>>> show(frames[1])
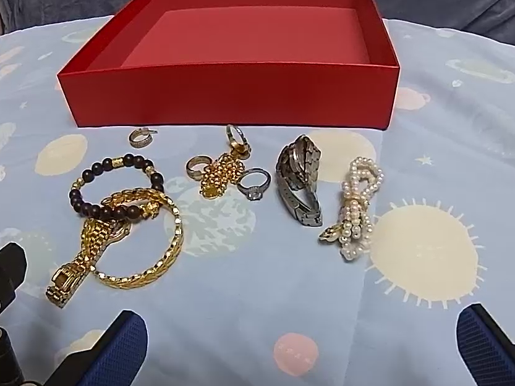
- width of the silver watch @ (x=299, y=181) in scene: 2 cm.
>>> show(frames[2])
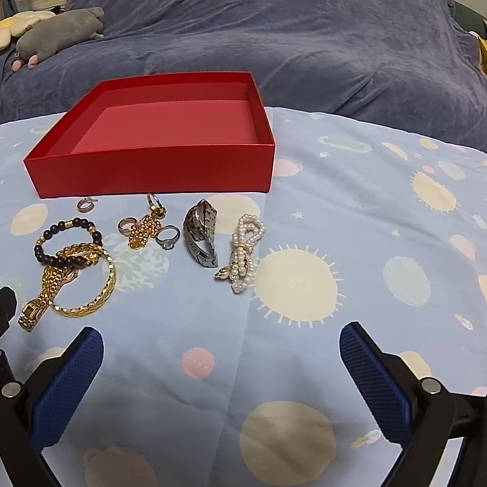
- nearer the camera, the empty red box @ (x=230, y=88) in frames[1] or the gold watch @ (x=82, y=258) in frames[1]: The gold watch.
